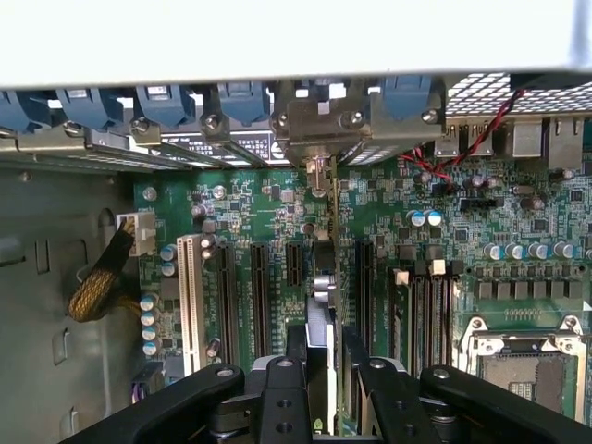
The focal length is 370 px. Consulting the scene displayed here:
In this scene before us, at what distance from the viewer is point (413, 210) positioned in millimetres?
212

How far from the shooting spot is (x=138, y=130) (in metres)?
0.103

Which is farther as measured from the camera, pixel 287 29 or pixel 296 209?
pixel 296 209

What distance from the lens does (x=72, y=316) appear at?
15.7 cm

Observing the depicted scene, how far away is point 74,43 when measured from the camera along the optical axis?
6.0 centimetres

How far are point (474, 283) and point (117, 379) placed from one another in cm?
21.5

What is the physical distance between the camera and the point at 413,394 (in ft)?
0.291

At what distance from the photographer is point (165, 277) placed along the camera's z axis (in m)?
0.216

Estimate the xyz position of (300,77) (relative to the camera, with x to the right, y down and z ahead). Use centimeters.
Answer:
(0.1, -2.5, 6.2)

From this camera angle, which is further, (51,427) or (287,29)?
(51,427)

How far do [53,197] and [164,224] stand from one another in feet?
0.215

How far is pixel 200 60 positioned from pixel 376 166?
16.3cm

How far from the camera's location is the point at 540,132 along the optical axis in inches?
7.01

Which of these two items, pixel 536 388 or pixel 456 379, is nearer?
pixel 456 379

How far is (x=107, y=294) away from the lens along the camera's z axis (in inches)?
6.18

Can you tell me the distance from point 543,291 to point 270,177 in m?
0.170

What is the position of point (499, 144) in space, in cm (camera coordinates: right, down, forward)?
(10.9, -4.3, 19.2)

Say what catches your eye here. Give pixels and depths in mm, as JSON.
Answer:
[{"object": "gpu", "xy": [321, 306], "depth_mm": 149}, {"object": "motherboard", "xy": [518, 231], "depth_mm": 211}]
